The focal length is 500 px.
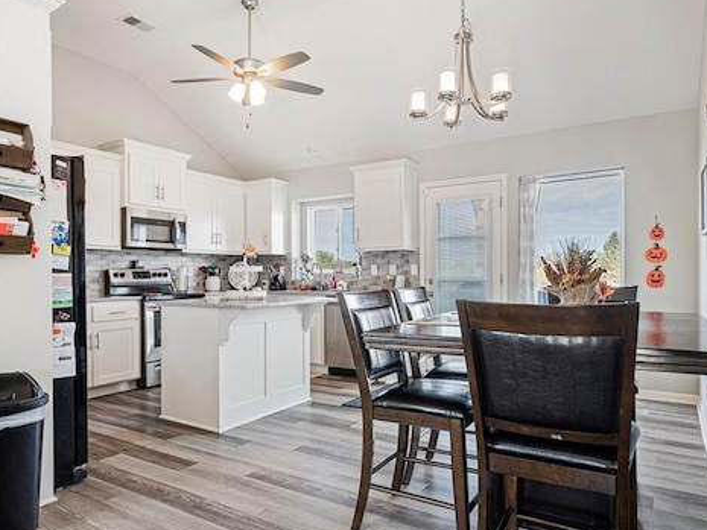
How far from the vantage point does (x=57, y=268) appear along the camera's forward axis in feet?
8.38

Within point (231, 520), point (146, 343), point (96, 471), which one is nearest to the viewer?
point (231, 520)

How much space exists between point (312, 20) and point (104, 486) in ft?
12.4

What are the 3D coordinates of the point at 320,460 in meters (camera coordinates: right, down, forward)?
(-0.20, 1.15, 2.92)

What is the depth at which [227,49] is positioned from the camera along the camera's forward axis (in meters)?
4.82

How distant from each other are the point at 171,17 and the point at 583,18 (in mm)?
3346

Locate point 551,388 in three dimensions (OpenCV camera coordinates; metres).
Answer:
(0.56, 0.35, 1.44)

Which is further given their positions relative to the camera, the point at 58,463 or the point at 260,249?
the point at 260,249

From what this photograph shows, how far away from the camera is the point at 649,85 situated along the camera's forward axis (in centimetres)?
419

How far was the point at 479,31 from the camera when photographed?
4.05m

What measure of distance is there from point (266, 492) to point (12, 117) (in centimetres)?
214

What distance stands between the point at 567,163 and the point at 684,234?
114 centimetres

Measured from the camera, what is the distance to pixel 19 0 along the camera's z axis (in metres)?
2.28

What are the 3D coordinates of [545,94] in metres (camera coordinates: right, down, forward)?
(1.66, -1.47, 4.49)

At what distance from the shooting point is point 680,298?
4284mm

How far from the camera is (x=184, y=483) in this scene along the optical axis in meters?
2.58

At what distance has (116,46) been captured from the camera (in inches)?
196

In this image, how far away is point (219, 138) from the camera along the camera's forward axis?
248 inches

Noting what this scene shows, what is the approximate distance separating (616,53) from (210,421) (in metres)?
4.10

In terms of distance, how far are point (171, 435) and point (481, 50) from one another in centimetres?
380

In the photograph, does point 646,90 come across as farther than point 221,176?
No

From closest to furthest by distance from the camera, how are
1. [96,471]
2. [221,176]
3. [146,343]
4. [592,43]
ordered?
[96,471], [592,43], [146,343], [221,176]
